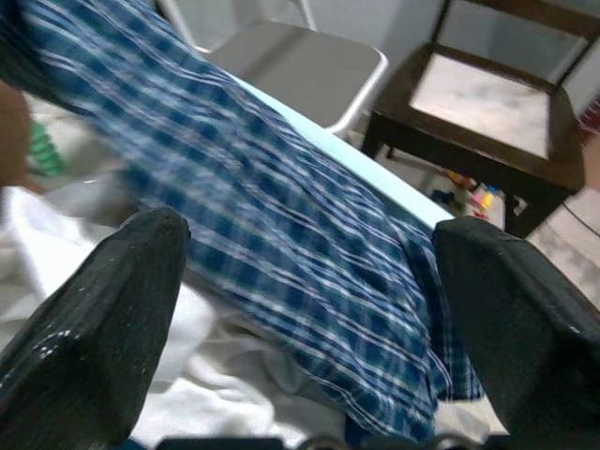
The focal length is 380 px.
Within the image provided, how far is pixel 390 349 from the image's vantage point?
0.663 feet

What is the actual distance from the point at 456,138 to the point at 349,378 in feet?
2.15

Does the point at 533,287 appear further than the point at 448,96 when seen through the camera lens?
No

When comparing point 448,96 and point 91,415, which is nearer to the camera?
point 91,415

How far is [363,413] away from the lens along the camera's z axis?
18.9 centimetres

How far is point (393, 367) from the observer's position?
200 millimetres

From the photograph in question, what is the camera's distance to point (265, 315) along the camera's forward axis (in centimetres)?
18.0

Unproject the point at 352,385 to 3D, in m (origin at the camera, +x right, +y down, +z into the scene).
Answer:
(0.026, 0.080, 0.185)

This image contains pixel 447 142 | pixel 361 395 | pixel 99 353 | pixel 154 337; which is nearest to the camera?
pixel 99 353

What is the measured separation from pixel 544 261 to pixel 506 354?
0.02m

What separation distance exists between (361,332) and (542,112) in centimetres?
83.7

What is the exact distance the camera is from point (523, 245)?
0.08 m

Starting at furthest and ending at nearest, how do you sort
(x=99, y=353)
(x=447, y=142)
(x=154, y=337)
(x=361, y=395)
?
(x=447, y=142) > (x=361, y=395) > (x=154, y=337) > (x=99, y=353)

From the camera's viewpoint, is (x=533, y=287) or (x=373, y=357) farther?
(x=373, y=357)

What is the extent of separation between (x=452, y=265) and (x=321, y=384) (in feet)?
0.40

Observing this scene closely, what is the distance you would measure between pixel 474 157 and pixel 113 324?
77.3 cm

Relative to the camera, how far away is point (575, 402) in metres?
0.06

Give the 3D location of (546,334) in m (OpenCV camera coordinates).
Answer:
(0.041, 0.019, 0.063)

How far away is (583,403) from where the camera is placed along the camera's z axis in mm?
61

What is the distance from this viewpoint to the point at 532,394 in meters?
0.07

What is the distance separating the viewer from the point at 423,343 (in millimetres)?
212

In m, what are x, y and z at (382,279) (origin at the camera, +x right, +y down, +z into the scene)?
(0.048, 0.034, 0.218)

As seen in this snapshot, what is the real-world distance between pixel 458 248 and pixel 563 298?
0.03 m
